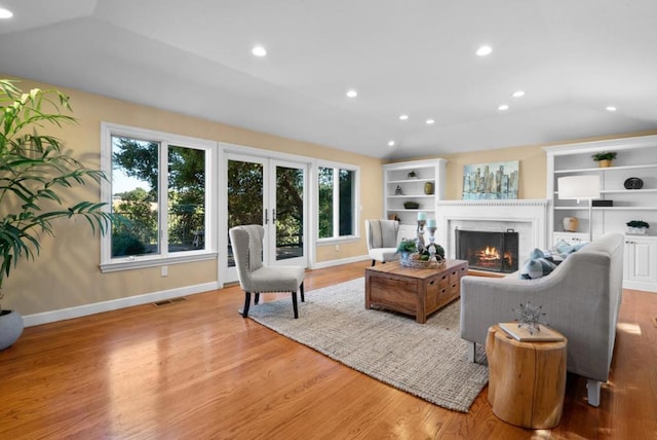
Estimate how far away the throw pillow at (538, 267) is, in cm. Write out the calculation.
Endpoints: (522, 270), (557, 265)
Real size ≈ 24.8 cm
Apparent size = sqrt((557 - 522)^2 + (270 - 265)^2) = 35 px
Focal length ≈ 330 px
Distance from the camera = focal length * real size / apparent size = 330 * 24.8 / 35 = 233.8 cm
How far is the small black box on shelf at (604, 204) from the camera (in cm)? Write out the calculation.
Endpoints: (592, 203), (613, 203)
Real size ≈ 33.4 cm
Apparent size = 613 - 592 = 21 px
Distance from the camera = focal length * real size / apparent size = 330 * 33.4 / 21 = 524.9 cm
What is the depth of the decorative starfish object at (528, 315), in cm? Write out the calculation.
Endpoints: (530, 301), (530, 333)
Real size ≈ 19.0 cm
Apparent size = 333 - 301 = 32 px
Distance from the camera = focal length * real size / apparent size = 330 * 19.0 / 32 = 195.9 cm
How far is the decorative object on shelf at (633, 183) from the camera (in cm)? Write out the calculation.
Endpoints: (623, 183), (643, 183)
Real size ≈ 30.9 cm
Apparent size = 643 - 623 = 20 px
Distance from the camera = focal length * real size / apparent size = 330 * 30.9 / 20 = 509.9 cm
